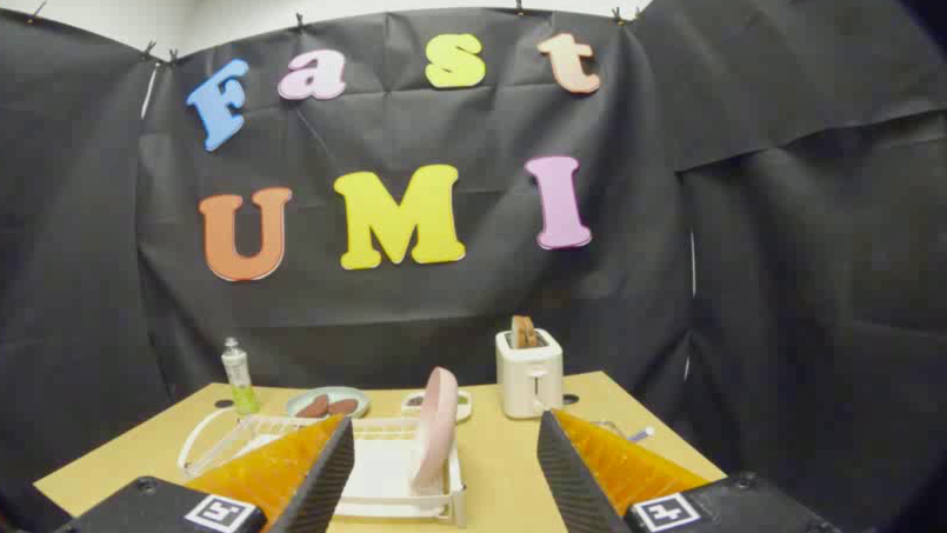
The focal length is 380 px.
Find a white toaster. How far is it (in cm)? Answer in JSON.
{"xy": [528, 373], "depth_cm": 67.6}
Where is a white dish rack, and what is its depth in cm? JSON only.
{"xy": [389, 479], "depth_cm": 48.1}
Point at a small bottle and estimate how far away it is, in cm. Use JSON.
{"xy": [237, 377], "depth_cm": 71.2}
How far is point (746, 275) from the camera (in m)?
0.758
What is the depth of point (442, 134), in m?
0.978
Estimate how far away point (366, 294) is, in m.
0.976
